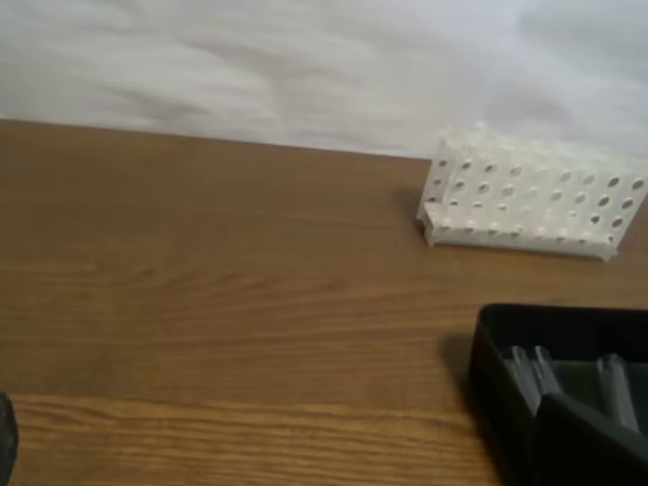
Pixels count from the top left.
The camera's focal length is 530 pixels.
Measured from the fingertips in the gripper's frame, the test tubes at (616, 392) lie 0.217 meters to the right, 0.169 meters down and 0.191 meters forward.
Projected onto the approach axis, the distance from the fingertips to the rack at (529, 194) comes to 0.365 meters.
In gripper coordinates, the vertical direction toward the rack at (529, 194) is down.
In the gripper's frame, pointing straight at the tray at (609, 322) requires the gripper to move down.
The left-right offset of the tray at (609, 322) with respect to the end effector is 0.218 meters to the right.
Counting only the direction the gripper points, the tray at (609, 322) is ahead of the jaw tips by 0.219 meters.
